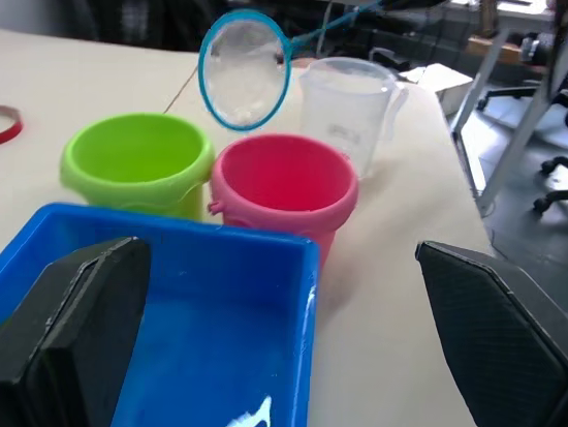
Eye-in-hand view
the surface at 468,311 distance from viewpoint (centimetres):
7.7
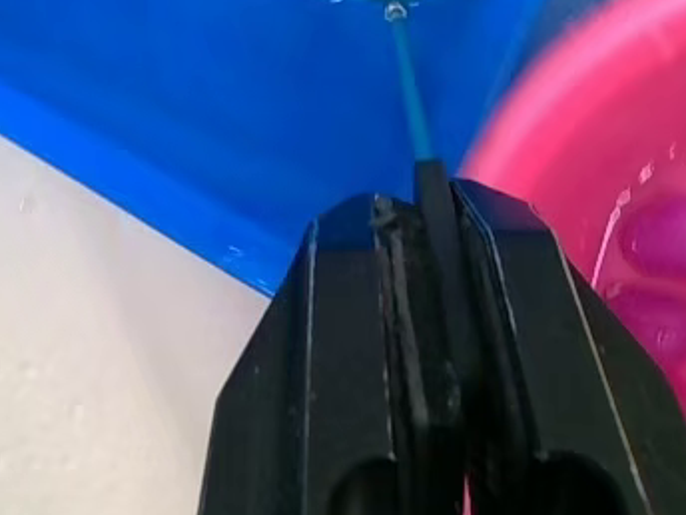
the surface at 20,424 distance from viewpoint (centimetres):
28.2
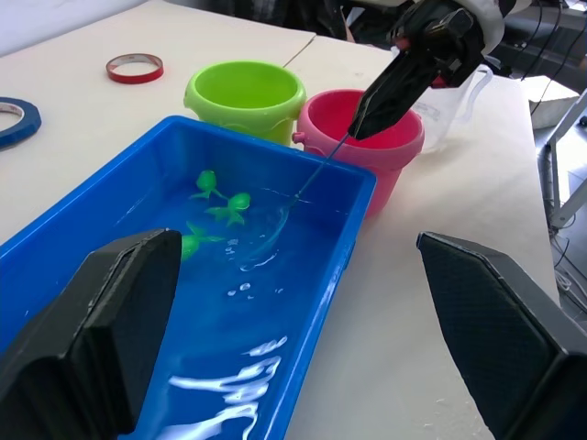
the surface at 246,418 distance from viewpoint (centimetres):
21.5
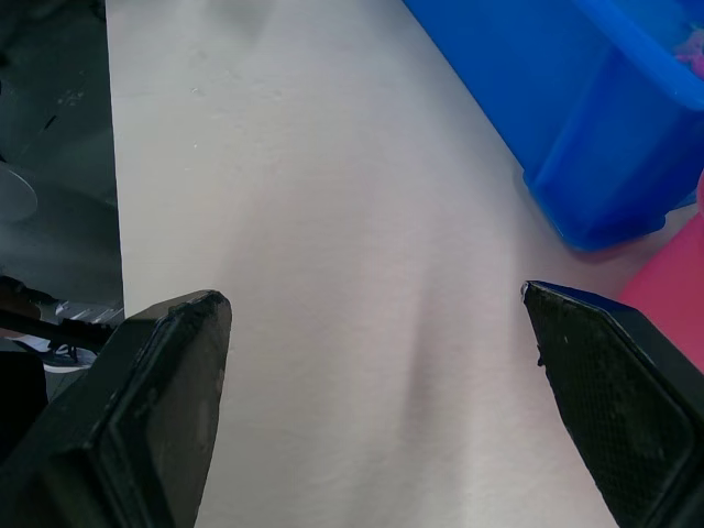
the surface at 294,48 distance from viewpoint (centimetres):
28.8
